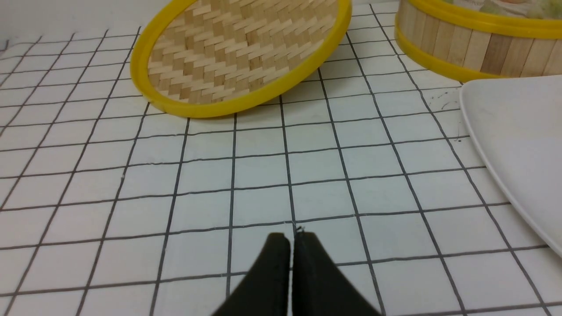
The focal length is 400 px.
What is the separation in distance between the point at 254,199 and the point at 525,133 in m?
0.242

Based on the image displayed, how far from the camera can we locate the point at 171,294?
10.17 inches

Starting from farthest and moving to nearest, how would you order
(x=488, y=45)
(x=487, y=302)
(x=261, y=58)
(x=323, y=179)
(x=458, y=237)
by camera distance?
(x=261, y=58), (x=488, y=45), (x=323, y=179), (x=458, y=237), (x=487, y=302)

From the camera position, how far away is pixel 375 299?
24.8 cm

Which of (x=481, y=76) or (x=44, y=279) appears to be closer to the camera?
(x=44, y=279)

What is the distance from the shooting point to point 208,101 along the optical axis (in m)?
0.400

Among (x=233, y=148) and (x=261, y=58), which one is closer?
(x=233, y=148)

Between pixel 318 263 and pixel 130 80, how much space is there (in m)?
0.434

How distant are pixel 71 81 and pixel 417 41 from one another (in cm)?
40.3

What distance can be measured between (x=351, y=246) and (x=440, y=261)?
0.059 m

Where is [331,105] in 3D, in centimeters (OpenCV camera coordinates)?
(4.9, -5.9, 40.4)

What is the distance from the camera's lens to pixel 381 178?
1.063 ft

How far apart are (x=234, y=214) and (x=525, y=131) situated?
0.260 m

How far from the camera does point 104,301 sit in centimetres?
25.7

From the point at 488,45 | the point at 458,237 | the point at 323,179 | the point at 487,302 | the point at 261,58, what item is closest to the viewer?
the point at 487,302

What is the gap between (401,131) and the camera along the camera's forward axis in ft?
1.199

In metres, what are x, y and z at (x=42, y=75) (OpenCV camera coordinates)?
(-0.293, -0.107, 0.487)

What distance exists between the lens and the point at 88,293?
262 mm

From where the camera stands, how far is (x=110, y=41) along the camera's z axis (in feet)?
1.795

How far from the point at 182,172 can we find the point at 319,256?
263 millimetres

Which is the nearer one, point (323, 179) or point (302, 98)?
point (323, 179)

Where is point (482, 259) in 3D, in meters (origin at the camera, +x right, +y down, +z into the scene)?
(0.133, 0.064, 0.264)

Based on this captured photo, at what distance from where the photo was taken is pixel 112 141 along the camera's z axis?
382mm
